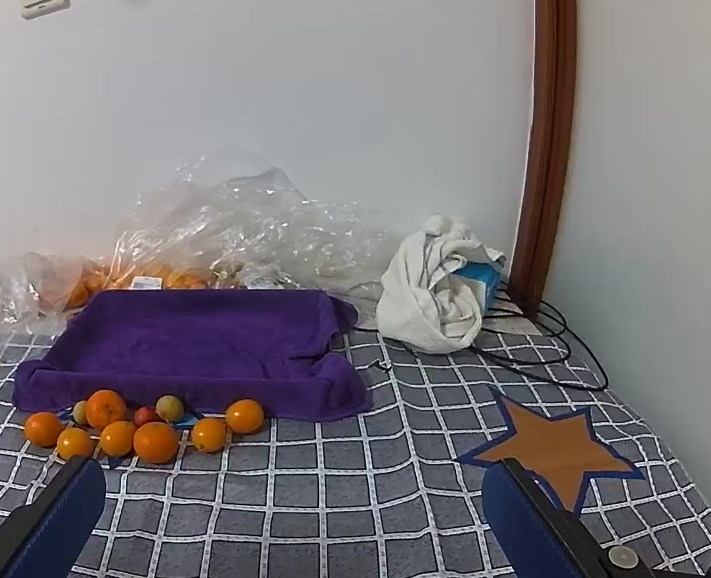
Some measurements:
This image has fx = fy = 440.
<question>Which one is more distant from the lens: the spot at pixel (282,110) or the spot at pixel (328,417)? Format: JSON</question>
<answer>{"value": "spot at pixel (282,110)"}</answer>
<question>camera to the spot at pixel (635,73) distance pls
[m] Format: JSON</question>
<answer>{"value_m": 0.462}</answer>
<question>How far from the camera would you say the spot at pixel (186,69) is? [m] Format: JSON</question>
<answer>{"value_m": 0.578}</answer>
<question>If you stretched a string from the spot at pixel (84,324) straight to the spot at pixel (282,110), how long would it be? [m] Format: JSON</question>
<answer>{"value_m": 0.419}</answer>
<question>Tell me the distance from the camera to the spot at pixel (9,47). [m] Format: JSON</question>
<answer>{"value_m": 0.487}</answer>
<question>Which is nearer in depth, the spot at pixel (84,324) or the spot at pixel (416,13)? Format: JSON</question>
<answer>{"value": "spot at pixel (84,324)"}</answer>
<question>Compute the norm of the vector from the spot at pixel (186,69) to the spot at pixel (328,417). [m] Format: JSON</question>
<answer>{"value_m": 0.534}</answer>
